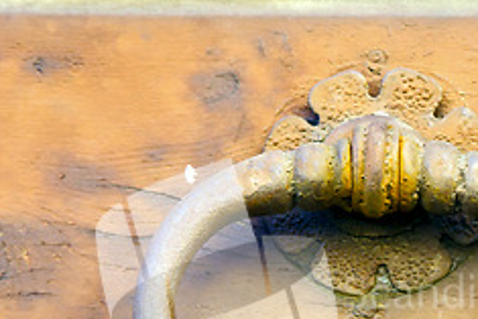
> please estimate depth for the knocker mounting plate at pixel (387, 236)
50.9 centimetres
